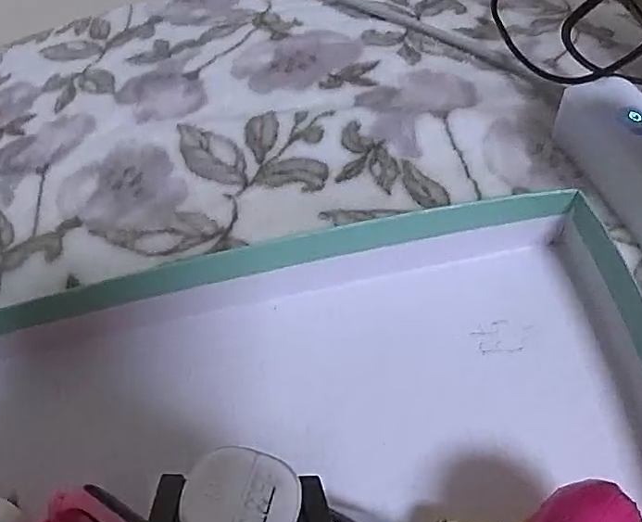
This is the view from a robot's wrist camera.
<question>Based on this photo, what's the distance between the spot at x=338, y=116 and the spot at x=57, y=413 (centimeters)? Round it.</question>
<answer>About 19 centimeters apart.</answer>
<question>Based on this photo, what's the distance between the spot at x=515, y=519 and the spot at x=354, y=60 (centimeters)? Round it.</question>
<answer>About 25 centimeters apart.</answer>
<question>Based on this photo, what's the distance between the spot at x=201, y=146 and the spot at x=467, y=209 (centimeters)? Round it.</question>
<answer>About 14 centimeters apart.</answer>
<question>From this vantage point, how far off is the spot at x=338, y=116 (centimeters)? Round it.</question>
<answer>28 centimeters from the camera.</answer>
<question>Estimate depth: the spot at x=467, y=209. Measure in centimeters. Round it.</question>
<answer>About 21 centimeters from the camera.</answer>
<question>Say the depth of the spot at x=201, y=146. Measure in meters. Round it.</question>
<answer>0.28 meters, roughly.</answer>
